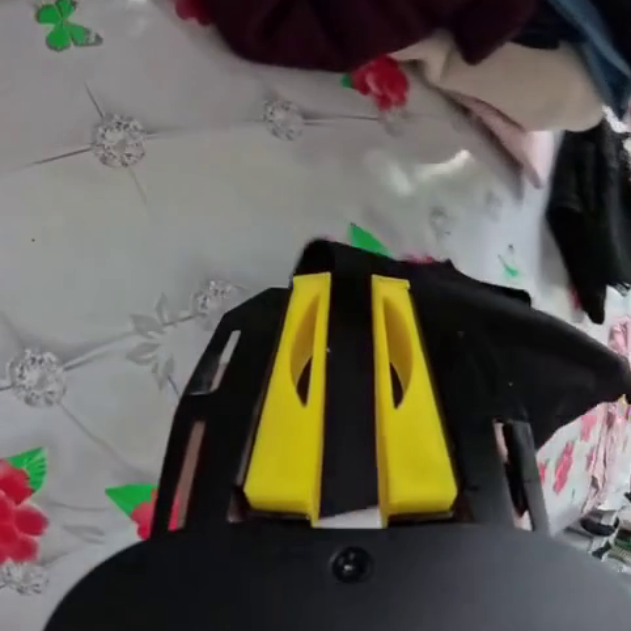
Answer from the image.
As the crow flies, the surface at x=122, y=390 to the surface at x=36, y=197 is 15.1 cm.
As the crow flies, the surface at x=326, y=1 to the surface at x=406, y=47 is 10.2 cm.
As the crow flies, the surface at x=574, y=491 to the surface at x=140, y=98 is 134.5 cm.
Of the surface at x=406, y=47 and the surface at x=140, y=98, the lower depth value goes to the surface at x=140, y=98.
